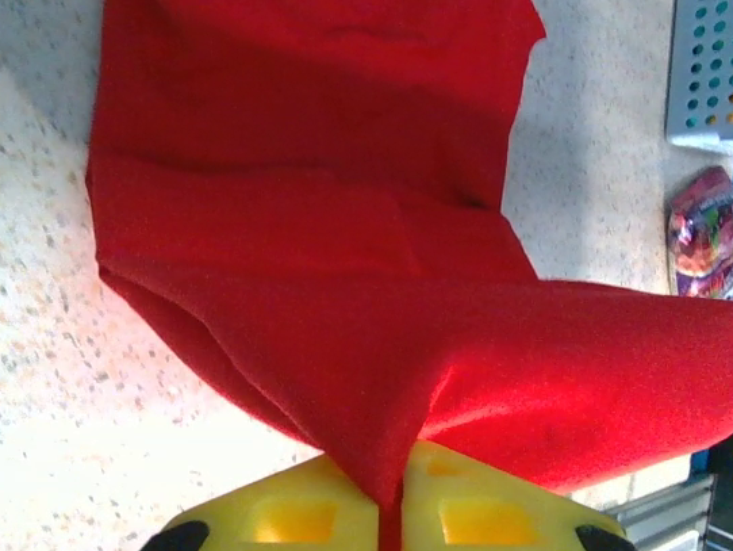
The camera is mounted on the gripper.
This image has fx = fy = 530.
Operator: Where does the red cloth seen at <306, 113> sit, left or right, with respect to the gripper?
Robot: Left.
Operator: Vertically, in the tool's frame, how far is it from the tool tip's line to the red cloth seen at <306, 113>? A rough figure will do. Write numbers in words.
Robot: Up one inch.
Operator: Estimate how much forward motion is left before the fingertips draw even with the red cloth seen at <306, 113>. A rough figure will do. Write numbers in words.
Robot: Seven inches.
